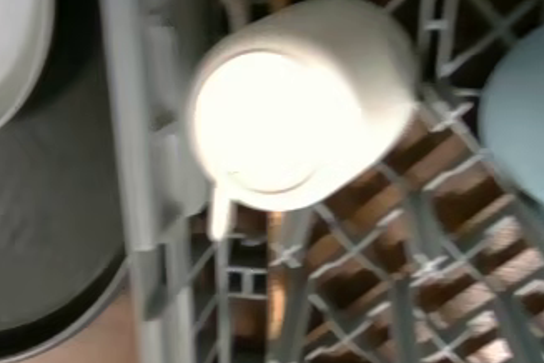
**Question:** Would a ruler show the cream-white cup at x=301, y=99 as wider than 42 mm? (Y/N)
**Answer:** Y

